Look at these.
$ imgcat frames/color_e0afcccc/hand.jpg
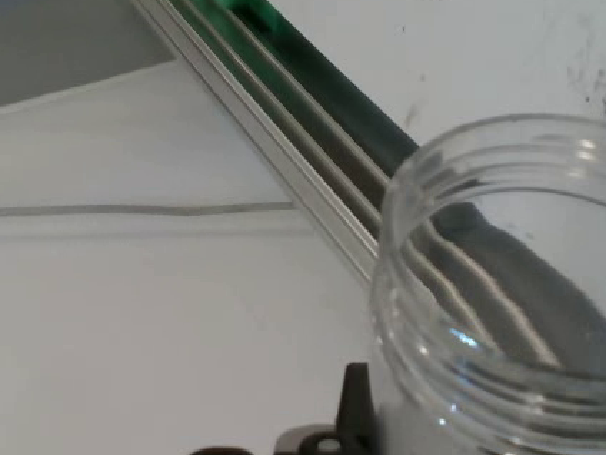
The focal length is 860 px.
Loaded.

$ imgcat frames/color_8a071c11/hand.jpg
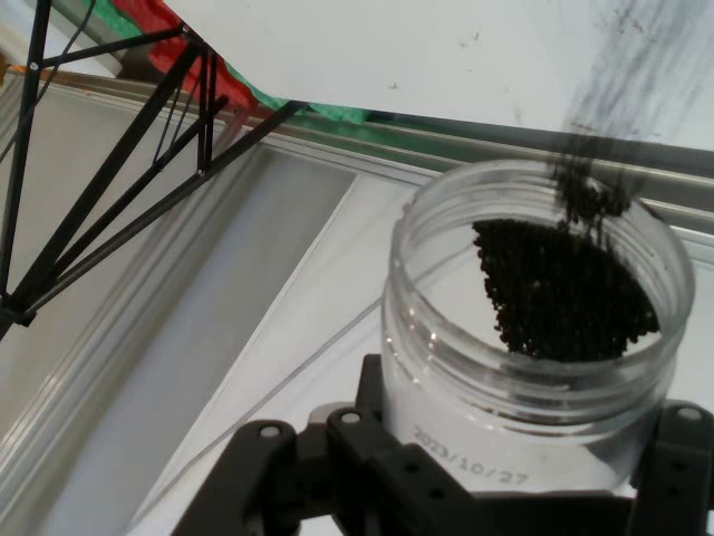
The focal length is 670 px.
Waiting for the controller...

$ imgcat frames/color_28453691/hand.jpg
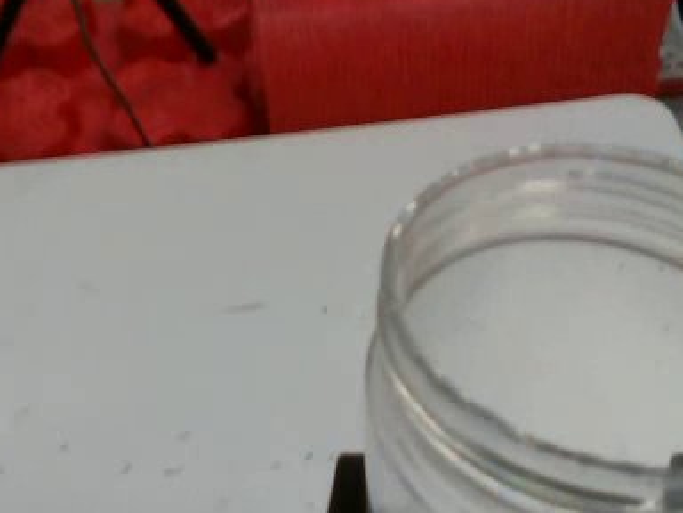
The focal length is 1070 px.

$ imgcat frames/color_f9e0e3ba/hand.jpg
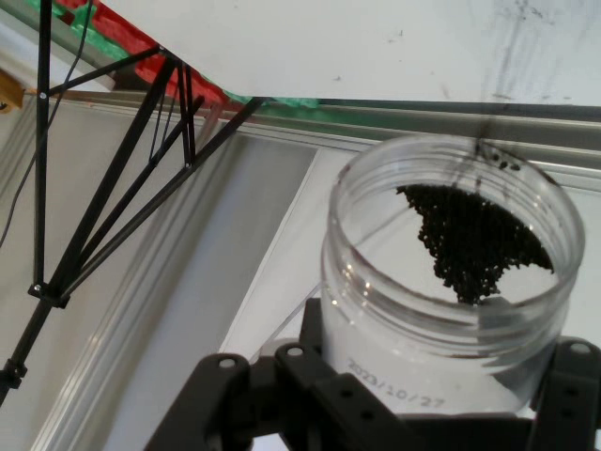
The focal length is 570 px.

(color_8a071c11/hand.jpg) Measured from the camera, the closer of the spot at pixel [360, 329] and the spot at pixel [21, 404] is the spot at pixel [360, 329].
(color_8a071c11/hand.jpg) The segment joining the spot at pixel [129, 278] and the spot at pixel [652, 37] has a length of 96.2 cm.
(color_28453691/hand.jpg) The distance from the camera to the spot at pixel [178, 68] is 94.2 cm.
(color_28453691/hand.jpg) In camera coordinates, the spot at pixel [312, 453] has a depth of 57.2 cm.
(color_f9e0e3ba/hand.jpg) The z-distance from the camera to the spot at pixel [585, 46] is 35.4 cm.
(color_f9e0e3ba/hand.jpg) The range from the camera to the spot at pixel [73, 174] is 188.3 cm.
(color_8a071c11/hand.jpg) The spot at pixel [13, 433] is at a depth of 107.4 cm.
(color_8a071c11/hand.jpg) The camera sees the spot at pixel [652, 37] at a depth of 35.7 cm.
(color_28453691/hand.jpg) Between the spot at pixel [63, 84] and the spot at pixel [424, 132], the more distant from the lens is the spot at pixel [63, 84].
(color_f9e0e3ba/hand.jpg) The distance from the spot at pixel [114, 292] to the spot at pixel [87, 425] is 27.3 cm.
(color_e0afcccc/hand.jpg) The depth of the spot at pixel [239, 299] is 72.0 cm.
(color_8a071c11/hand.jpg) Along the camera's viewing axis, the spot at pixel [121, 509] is 94.9 cm out.
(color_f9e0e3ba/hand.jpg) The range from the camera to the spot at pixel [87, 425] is 110.5 cm.
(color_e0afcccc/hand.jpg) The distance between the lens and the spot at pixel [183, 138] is 87.2 cm.
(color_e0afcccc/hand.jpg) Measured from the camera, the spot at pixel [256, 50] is 84.5 cm away.
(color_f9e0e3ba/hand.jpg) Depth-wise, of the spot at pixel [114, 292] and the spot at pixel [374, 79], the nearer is the spot at pixel [374, 79].
